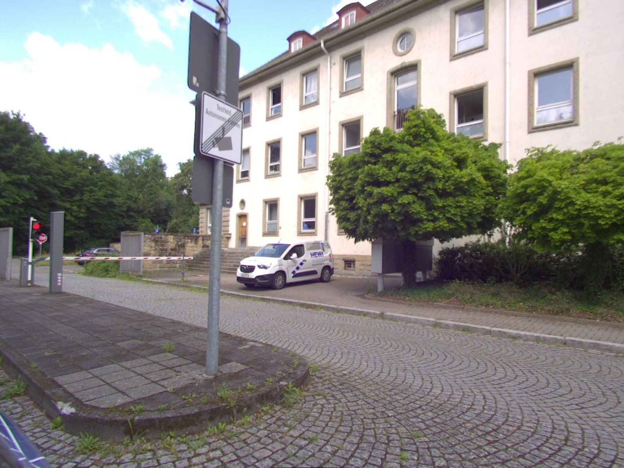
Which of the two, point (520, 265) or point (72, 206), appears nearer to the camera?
point (520, 265)

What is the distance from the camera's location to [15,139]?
5274 centimetres

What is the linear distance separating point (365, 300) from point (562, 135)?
28.9ft

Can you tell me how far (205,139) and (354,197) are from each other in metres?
8.72

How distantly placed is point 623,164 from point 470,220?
3.27 m

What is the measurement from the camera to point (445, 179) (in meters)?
10.1

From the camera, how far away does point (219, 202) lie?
89.1ft

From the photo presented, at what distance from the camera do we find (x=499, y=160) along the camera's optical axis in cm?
1183

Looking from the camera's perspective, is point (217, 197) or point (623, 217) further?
point (217, 197)

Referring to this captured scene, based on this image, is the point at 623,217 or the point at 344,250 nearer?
the point at 623,217

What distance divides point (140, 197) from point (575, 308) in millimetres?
82284

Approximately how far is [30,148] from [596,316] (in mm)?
67020

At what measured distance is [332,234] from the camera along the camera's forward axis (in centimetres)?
2010

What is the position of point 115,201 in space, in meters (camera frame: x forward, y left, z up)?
(64.83, 32.67, 5.27)

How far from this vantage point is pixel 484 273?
1364cm

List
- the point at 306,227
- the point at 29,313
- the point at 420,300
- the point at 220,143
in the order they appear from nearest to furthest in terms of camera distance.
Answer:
the point at 220,143, the point at 29,313, the point at 420,300, the point at 306,227

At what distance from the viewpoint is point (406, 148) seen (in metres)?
10.8

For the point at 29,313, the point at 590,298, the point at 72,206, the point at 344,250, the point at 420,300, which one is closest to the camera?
the point at 29,313

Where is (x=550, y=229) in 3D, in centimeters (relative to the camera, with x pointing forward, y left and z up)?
(841, -518, 10)

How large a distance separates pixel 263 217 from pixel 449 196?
49.9ft

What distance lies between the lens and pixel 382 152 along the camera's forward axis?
11.2 meters

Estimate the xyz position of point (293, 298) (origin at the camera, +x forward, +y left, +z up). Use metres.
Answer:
(12.40, 0.60, -2.01)

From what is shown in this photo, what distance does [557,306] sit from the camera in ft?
28.7
